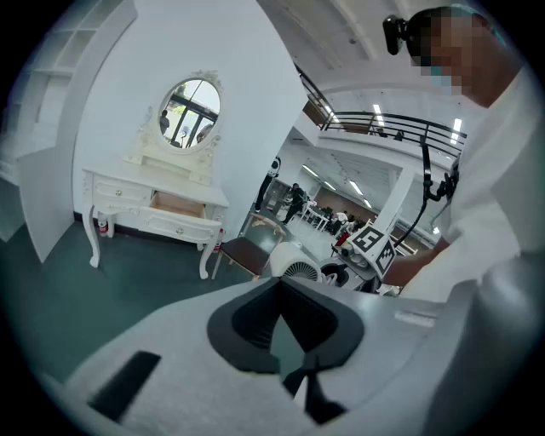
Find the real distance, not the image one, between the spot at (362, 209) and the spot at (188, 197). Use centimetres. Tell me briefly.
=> The spot at (362, 209) and the spot at (188, 197) are 561.5 centimetres apart.
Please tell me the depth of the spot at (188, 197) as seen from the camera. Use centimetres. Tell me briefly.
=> The distance from the camera to the spot at (188, 197) is 65.5 centimetres.
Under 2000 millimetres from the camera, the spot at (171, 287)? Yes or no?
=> yes
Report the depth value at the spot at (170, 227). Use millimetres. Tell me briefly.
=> The distance from the camera to the spot at (170, 227) is 478 millimetres.
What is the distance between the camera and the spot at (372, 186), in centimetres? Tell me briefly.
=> In this image, the depth of the spot at (372, 186) is roughly 363.9 centimetres.
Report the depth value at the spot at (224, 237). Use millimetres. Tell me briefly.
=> The spot at (224, 237) is at a depth of 1442 millimetres.
